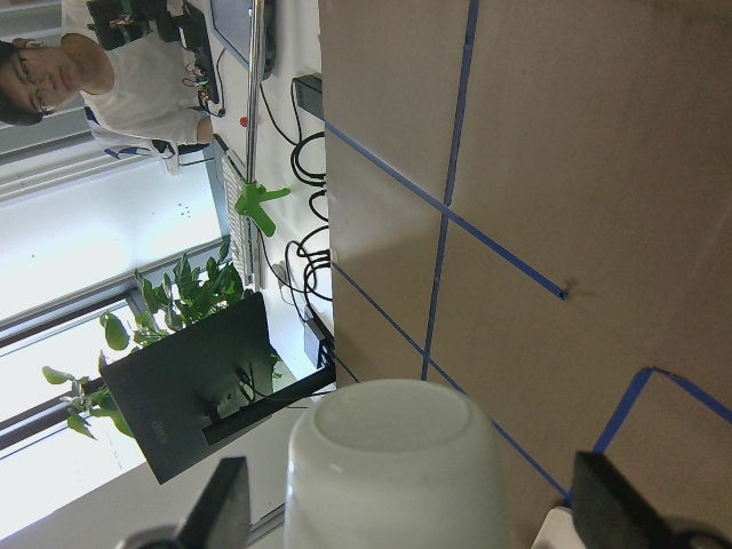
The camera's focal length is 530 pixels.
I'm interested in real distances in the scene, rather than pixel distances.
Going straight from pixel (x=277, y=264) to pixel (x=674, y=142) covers 41.6 in.
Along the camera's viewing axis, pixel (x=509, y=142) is 17.6 in out.
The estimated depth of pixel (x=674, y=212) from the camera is 13.9 in.
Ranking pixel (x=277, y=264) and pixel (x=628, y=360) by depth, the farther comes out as pixel (x=277, y=264).
